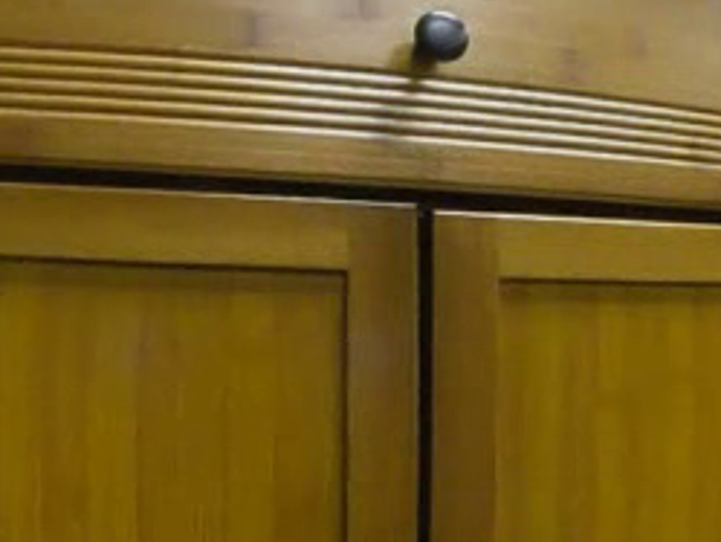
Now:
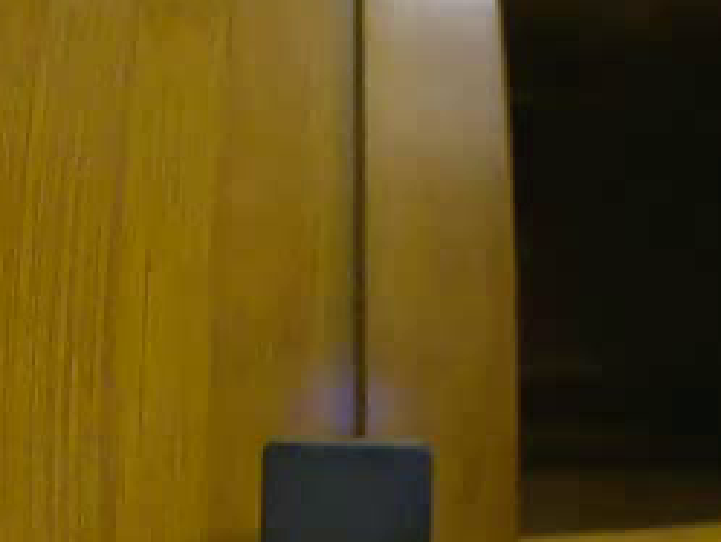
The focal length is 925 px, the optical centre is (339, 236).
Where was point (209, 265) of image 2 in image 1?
[269, 488]
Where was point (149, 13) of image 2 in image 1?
[234, 355]
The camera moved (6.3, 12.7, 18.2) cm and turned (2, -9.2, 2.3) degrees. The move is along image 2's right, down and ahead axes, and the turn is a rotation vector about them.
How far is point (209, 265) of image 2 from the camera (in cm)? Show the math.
In image 1: (269, 488)
Lens distortion: too large to triangulate
Estimated depth ≈ 19.1 cm
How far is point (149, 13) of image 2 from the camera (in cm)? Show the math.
In image 1: (234, 355)
Lens distortion: too large to triangulate
Estimated depth ≈ 20.0 cm
